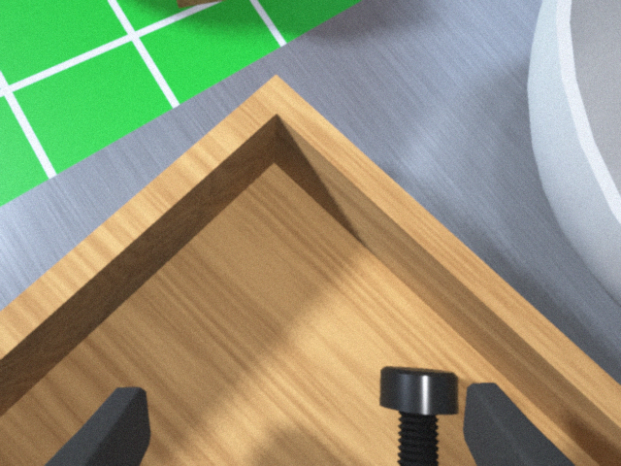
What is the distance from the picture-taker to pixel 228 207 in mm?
122

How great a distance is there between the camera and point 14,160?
12.3 centimetres

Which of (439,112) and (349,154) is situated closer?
(349,154)

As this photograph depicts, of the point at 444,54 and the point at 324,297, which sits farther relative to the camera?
the point at 444,54

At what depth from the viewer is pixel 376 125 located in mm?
137

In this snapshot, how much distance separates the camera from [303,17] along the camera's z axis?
5.70 inches

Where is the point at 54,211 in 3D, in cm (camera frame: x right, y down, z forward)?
(-7.2, -0.6, 12.0)

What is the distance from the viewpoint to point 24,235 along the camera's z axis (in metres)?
0.118

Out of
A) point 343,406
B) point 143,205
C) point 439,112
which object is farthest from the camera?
point 439,112

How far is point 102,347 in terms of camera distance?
4.33 inches

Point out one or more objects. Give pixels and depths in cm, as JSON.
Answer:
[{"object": "bolt", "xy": [420, 401], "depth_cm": 9.7}]

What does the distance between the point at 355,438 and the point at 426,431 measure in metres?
0.020

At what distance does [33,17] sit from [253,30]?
69 mm

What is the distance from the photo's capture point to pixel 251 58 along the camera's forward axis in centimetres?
13.9

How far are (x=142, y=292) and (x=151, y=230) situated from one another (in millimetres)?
30

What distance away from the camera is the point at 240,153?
10.0cm

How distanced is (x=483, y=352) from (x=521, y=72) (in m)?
0.097

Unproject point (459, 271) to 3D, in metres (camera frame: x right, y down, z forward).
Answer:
(0.033, 0.008, 0.094)
